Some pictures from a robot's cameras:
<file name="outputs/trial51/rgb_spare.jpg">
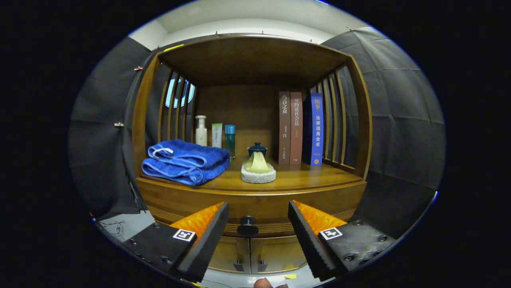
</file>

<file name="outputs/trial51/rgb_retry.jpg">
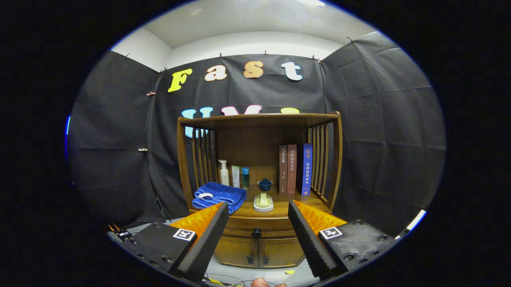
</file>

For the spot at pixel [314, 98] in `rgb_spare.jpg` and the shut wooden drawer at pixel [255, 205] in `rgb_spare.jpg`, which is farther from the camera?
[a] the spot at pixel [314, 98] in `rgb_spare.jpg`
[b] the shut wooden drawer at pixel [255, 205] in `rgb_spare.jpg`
[a]
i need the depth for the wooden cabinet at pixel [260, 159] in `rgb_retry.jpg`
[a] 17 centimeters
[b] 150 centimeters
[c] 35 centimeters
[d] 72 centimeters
[d]
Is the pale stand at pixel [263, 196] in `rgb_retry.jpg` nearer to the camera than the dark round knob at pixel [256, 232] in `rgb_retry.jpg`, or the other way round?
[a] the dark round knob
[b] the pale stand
[a]
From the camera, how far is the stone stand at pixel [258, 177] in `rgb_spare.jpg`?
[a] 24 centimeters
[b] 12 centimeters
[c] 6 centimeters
[a]
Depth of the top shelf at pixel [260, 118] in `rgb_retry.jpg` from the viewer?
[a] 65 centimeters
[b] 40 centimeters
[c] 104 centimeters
[b]
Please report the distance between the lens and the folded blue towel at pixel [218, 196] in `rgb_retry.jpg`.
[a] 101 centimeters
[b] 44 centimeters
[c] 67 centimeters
[b]
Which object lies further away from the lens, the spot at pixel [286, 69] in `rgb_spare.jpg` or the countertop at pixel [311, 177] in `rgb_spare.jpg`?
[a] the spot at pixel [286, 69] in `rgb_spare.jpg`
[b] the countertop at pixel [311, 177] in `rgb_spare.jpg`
[a]
